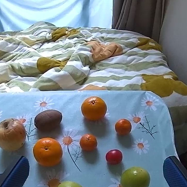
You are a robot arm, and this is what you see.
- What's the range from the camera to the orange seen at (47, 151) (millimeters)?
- I'd estimate 281 mm.
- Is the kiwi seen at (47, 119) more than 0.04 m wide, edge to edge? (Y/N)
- Y
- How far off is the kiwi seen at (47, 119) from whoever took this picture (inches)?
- Its depth is about 13.5 in.
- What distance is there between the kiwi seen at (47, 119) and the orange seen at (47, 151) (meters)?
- Roughly 0.084 m.
